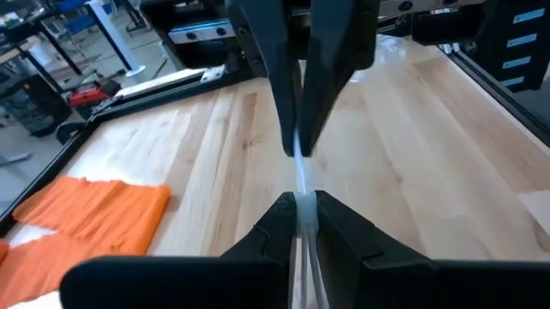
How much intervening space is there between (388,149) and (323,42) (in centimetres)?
23.7

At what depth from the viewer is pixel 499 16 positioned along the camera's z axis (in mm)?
482

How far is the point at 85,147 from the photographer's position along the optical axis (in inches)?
23.52

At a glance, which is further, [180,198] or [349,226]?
[180,198]

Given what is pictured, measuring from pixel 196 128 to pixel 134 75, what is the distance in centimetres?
377.4

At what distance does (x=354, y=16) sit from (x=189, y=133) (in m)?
0.43

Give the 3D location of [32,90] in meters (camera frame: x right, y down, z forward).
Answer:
(-2.806, -0.759, 3.160)

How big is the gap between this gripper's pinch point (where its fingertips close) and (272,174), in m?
0.25

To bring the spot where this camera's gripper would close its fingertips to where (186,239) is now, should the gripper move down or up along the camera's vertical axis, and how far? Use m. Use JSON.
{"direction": "down", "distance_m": 0.077}

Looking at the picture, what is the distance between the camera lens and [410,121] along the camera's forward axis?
350 millimetres

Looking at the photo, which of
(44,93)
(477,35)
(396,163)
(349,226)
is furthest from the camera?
(44,93)

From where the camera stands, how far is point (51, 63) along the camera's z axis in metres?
4.14

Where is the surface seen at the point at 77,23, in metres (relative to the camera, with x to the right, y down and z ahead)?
(-3.285, -2.199, 4.545)

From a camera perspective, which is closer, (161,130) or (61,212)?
(61,212)

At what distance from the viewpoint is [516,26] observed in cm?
49.0

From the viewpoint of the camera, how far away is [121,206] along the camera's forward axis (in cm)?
39.7

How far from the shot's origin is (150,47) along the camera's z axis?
4.35m

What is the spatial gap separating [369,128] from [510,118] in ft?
0.49

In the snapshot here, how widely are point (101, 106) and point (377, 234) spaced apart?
0.81 m

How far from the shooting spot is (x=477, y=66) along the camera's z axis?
0.39 metres

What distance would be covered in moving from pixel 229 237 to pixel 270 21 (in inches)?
9.37

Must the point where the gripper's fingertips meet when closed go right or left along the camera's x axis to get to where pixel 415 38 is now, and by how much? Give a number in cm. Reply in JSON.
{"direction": "right", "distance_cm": 7.4}

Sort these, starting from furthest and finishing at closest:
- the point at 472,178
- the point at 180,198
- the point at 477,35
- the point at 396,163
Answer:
the point at 180,198, the point at 396,163, the point at 472,178, the point at 477,35

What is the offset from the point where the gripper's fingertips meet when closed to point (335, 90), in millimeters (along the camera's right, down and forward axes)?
(17, -50, 19)

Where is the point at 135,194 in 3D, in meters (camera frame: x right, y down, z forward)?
(-0.208, 0.056, 0.408)

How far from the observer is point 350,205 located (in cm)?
28.7
